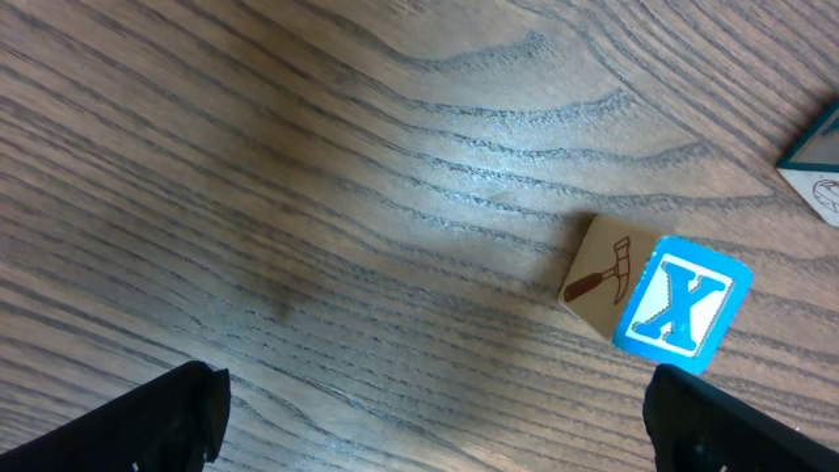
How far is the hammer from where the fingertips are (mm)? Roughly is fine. I'd put it at 59 millimetres.
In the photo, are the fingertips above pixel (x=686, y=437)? Yes.
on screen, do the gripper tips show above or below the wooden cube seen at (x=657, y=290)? In the picture, the gripper tips are below the wooden cube seen at (x=657, y=290).
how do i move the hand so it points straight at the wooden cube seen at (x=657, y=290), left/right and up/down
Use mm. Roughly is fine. 59 millimetres to the right and 14 millimetres up.
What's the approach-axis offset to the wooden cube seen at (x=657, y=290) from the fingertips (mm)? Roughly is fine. 18 millimetres.
